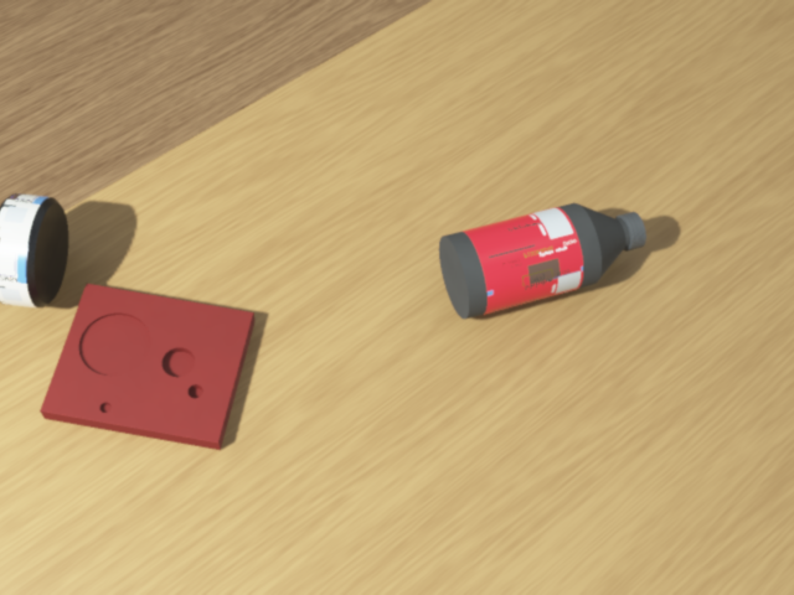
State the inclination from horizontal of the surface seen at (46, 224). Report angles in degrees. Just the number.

88

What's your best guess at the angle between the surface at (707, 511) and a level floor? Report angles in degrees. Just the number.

0

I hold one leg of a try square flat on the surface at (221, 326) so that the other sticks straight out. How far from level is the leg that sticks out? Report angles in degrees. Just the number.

90

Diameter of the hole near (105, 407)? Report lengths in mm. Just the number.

9

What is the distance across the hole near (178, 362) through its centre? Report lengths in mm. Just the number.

25

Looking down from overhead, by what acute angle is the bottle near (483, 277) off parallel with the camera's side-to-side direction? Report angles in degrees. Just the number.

18

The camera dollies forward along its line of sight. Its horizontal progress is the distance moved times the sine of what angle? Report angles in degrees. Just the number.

30

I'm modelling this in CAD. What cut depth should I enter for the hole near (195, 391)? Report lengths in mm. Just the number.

8

